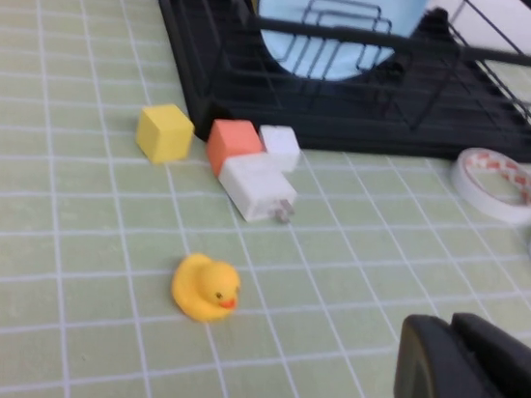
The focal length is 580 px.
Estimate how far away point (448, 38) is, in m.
0.813
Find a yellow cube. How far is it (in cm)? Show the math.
Pixel: (165, 130)
Opposite edges: (165, 104), (165, 161)
Size in the image = 161 − 104 = 57 px
True size ≈ 4.9 cm
Distance = focal length × true size ÷ size in the image = 580 × 4.9 ÷ 57 = 49.9 cm
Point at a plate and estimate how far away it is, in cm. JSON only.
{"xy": [386, 2], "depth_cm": 65.5}
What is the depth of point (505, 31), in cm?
88.4
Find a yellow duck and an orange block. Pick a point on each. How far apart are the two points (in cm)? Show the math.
Yellow duck: at (206, 287), depth ≈ 38.3 cm
Orange block: at (232, 137), depth ≈ 50.2 cm
Difference across the image ≈ 11.6 cm
Depth difference = 50.2 − 38.3 = 11.9 cm
Total distance = √(difference across the image² + depth difference²) = √(11.6² + 11.9²) = 16.6 cm
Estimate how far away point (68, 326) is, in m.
0.373
